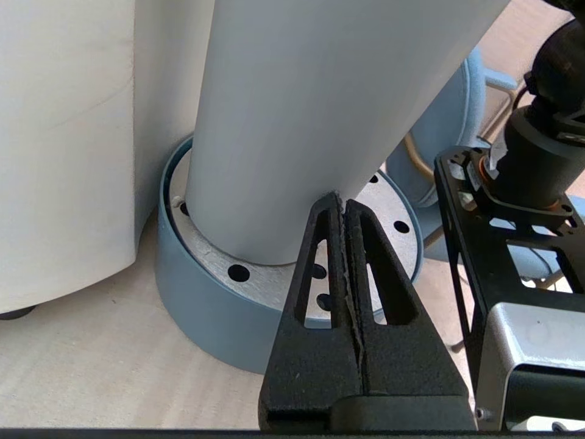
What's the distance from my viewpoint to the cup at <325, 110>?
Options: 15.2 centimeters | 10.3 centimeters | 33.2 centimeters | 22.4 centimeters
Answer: 10.3 centimeters
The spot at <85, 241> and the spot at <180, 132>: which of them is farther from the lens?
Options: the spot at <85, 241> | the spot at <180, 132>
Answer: the spot at <180, 132>
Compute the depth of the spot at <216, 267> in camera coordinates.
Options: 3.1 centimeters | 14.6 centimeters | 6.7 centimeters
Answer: 14.6 centimeters
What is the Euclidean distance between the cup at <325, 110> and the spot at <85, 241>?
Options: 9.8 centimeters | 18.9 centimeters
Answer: 9.8 centimeters
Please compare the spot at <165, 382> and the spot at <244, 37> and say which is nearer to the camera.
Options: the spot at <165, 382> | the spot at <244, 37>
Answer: the spot at <244, 37>
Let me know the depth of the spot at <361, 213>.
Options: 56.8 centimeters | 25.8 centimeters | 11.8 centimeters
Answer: 11.8 centimeters
